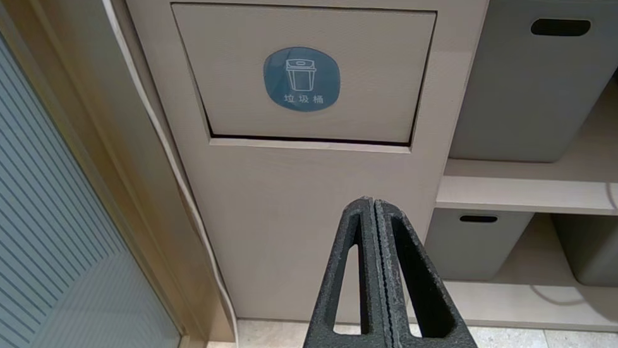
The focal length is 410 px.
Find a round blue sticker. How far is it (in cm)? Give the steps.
Location: (301, 71)
Endpoints: (264, 79), (339, 79)
Size in pixels = 339 - 264 = 75 px
Actual size ≈ 9.9 cm
Depth = focal length * actual size / size in pixels = 410 * 9.9 / 75 = 54.1 cm
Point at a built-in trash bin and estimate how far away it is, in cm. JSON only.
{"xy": [554, 45], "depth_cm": 57.8}
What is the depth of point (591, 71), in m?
0.610
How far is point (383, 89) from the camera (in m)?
0.543
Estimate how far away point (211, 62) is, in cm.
52.6
